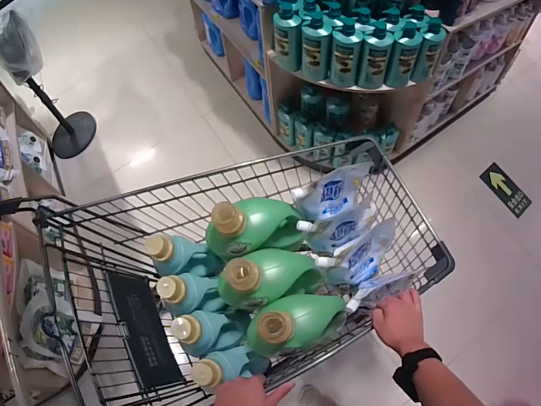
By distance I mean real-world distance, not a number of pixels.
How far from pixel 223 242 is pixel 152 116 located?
1.380 metres

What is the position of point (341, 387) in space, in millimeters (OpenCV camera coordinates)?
(262, 756, 1361)

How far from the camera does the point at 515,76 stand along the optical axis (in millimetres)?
1794

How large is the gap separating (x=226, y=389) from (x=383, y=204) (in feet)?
1.896

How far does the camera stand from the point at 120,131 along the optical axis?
1924 millimetres

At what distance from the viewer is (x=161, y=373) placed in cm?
72.9

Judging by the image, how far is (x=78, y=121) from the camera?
1835 millimetres

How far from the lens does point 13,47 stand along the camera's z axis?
1.161m

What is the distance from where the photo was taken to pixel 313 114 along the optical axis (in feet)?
4.594

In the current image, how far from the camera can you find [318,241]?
832 millimetres

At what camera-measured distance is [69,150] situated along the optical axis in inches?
71.25

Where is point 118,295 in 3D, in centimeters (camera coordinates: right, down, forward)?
(-33.5, 20.2, 74.4)

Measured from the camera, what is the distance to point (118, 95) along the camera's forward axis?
2080 mm

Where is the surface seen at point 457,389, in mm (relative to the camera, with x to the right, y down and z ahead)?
(234, 252, 398)
